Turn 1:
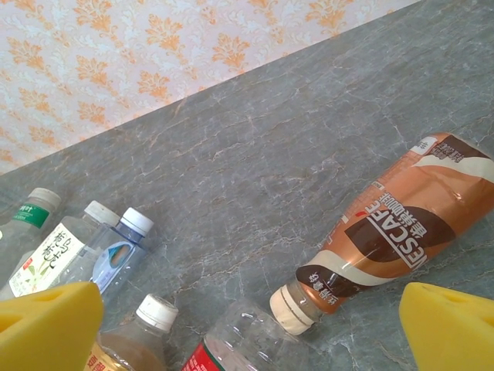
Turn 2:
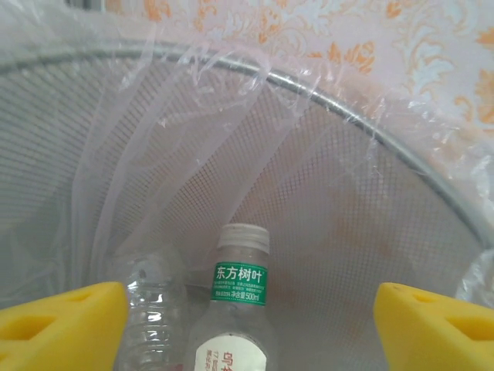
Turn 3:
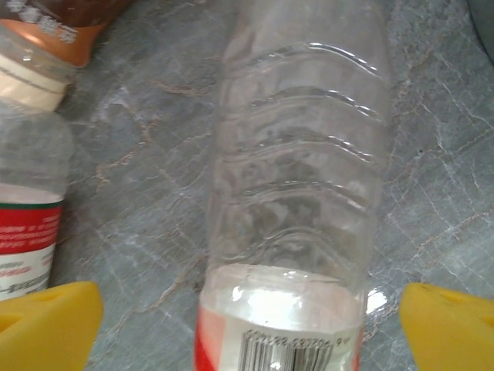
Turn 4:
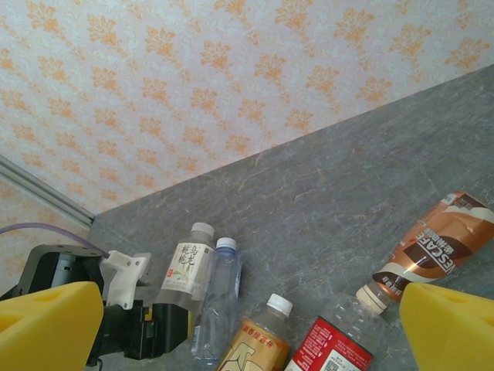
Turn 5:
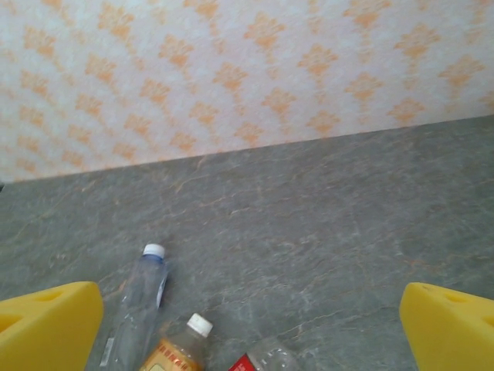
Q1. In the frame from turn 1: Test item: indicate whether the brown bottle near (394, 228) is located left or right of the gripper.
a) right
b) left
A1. a

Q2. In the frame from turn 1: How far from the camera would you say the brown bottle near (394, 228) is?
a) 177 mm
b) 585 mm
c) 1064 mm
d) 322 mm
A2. a

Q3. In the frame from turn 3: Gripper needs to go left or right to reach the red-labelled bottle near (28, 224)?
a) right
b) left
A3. b

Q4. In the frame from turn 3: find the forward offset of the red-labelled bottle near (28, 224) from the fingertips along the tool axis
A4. 26 mm

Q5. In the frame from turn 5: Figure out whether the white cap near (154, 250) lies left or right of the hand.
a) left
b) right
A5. a

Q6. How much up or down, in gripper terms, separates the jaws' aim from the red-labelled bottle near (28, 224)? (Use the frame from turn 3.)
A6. Up 9 mm

